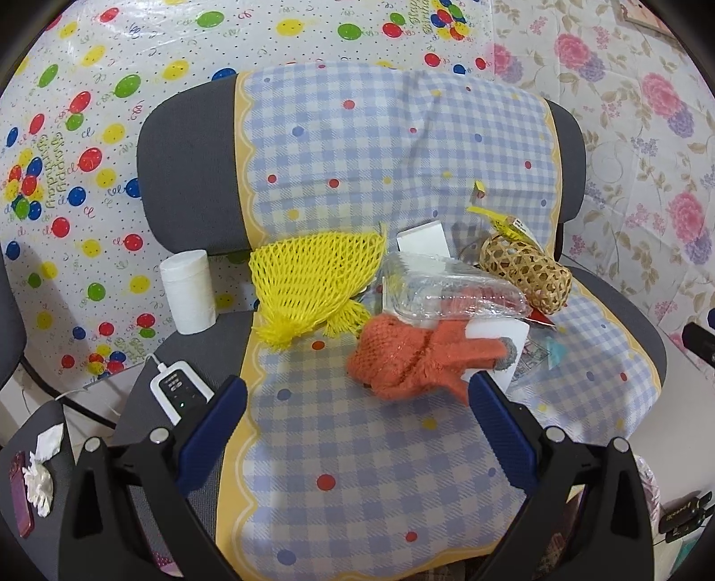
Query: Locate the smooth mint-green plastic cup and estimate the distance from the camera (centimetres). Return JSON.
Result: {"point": null, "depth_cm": null}
Query: how far pixel [510, 445] from pixel [382, 69]
Measure in centimetres. Return JSON.
Result: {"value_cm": 43.6}
Query: Depth of the white box at pixel [423, 239] from the viewer (centimetres)? Return JSON.
Result: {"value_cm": 43.3}
Query: Find the white roll. Give the pixel, then the depth in centimetres. Return JSON.
Result: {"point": [188, 298], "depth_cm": 32.3}
Query: Need to know the nearer one: pixel [469, 290] or pixel [359, 182]. Return JSON.
Result: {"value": "pixel [469, 290]"}
